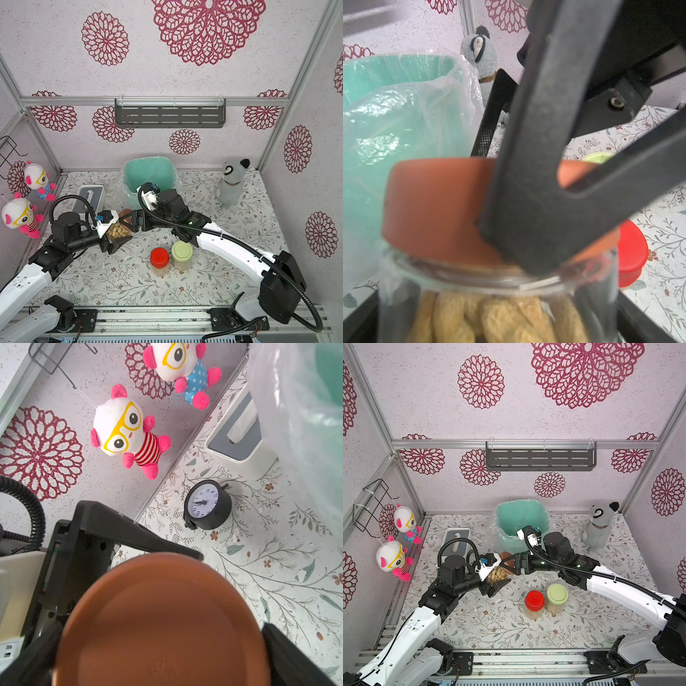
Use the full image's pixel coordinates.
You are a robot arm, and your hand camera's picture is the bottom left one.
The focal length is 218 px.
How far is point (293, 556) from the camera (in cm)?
31.5
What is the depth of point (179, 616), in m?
0.076
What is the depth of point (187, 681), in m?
0.072
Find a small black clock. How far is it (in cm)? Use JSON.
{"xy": [207, 505], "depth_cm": 41.7}
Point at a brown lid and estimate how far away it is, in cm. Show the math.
Position in the image: (160, 636)
Opposite edges: (63, 632), (260, 632)
Size in the image = 260 - 63 = 197 px
Actual size ≈ 6.7 cm
Depth = focal length × actual size / size in the image = 218 × 6.7 / 197 = 7.4 cm
